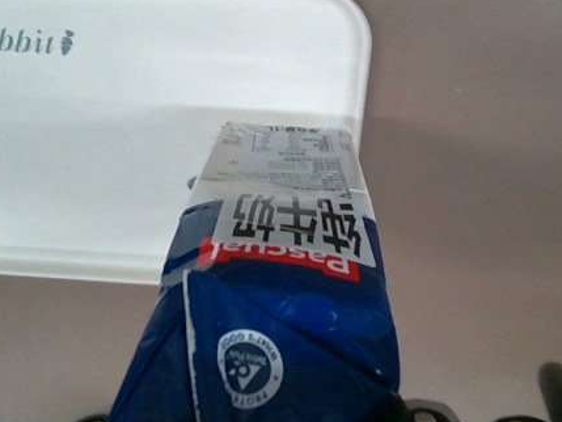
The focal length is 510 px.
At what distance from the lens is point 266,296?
0.117 metres

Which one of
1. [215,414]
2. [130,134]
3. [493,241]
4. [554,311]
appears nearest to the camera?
[215,414]

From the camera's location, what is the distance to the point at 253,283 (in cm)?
11.9

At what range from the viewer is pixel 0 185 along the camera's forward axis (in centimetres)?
37.2

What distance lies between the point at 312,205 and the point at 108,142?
0.227 meters

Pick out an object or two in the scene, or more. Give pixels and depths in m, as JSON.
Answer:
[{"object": "tray", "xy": [80, 131], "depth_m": 0.350}]

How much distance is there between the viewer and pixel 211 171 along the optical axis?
0.205 m

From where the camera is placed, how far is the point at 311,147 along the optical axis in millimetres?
242

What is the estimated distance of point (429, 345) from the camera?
427mm

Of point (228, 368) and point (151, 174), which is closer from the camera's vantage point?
point (228, 368)

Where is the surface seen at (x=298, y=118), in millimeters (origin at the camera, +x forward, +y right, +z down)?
(337, 12, -62)

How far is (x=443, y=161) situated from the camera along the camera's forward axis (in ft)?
1.153

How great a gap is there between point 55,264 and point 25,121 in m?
0.114

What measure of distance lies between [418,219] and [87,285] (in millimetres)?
263

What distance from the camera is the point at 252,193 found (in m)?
0.179

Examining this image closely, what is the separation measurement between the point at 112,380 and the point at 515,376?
35.4cm

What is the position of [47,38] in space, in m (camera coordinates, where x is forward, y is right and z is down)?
(0.323, -0.148, -0.110)

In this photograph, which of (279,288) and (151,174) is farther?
(151,174)
